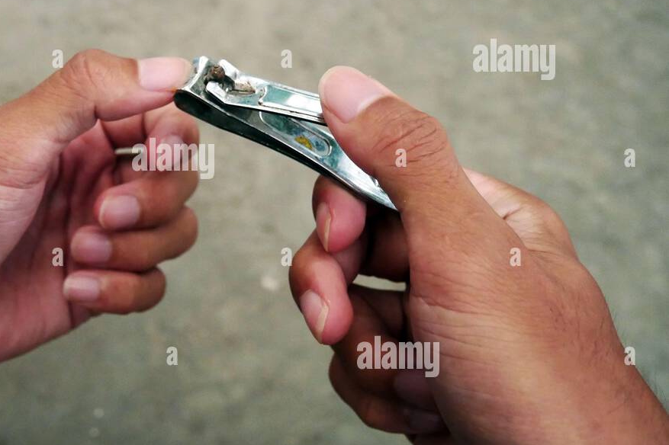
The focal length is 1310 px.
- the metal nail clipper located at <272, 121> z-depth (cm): 37.5
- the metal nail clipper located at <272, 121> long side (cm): 6.9
